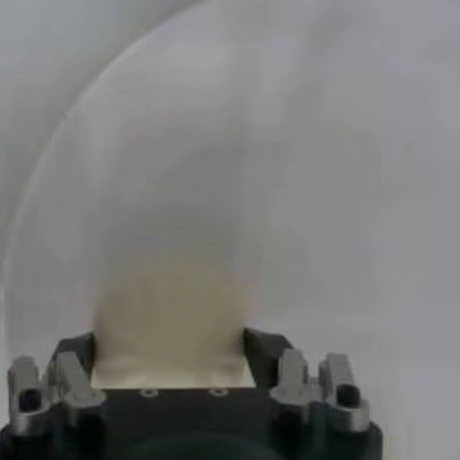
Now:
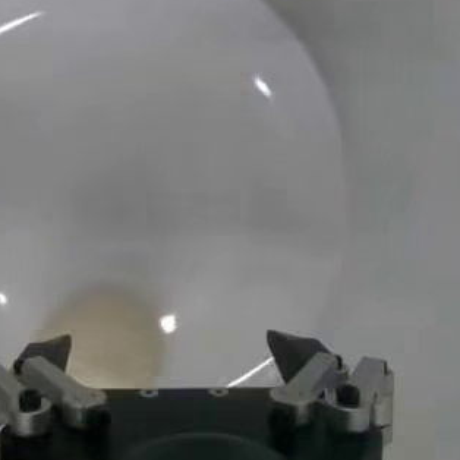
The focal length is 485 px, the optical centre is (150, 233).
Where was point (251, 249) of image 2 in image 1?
out of view
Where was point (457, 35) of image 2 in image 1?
out of view
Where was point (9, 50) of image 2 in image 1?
[205, 120]
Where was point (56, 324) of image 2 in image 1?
hidden
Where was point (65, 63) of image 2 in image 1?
[270, 133]
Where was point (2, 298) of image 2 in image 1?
hidden
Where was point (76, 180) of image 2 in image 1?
[276, 275]
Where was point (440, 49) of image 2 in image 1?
out of view
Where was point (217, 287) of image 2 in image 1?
[447, 409]
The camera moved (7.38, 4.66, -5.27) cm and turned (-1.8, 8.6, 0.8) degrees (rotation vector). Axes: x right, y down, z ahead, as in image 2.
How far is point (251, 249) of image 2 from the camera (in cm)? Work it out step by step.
Same point in image 1: out of view, so can't triangulate
Depth ≈ 33.0 cm
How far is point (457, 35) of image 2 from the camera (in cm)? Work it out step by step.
Same point in image 1: out of view, so can't triangulate
Depth ≈ 34.8 cm
